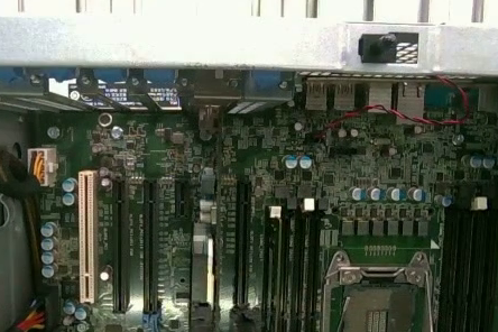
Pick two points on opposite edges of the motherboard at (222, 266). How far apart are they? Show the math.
Physical size ≈ 26.8 cm
Edge pixels: (55, 288), (443, 238)
Size in the image = √((443 - 55)² + (288 - 238)²) = 391 px
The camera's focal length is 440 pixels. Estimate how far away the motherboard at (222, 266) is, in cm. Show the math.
Depth = focal length · physical size / size in the image = 440 · 26.8 / 391 = 30.2 cm
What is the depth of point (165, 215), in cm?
29.6
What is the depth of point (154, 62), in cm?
14.1
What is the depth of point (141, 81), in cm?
18.1
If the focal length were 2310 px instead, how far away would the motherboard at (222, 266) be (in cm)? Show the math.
Depth = focal length · physical size / size in the image = 2310 · 26.8 / 391 = 158.3 cm
